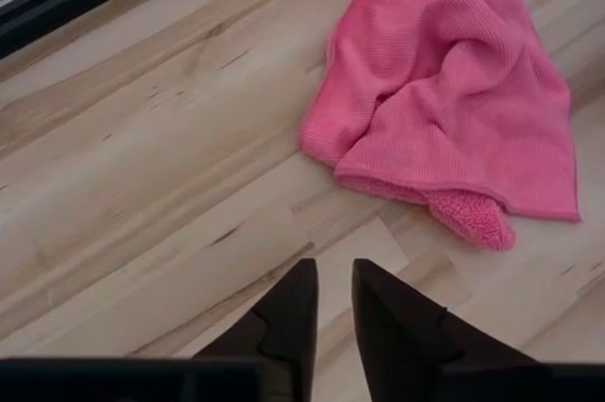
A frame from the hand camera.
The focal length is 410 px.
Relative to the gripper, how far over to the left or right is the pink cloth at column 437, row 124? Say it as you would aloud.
eighty-seven millimetres right
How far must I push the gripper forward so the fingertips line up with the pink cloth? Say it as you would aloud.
one hundred ninety-four millimetres
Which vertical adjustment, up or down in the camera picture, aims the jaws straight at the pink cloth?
up
